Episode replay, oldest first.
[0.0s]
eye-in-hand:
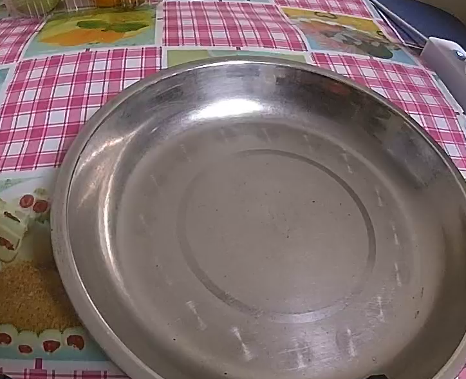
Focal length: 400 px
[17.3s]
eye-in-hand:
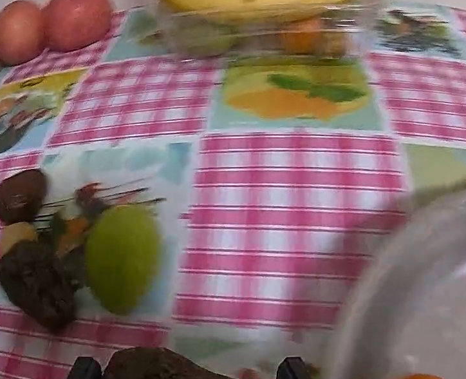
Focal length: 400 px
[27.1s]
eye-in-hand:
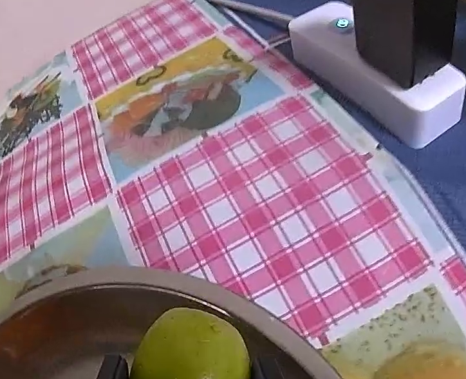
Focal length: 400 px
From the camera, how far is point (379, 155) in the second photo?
approx. 0.229 m
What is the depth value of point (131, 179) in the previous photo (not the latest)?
approx. 0.244 m
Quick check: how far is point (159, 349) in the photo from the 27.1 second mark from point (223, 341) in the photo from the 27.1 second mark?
approx. 0.019 m
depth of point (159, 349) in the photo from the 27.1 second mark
approx. 0.107 m
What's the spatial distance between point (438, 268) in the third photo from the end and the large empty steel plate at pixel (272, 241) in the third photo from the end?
approx. 0.101 m
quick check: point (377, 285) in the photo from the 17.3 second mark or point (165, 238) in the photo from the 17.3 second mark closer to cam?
point (377, 285) in the photo from the 17.3 second mark
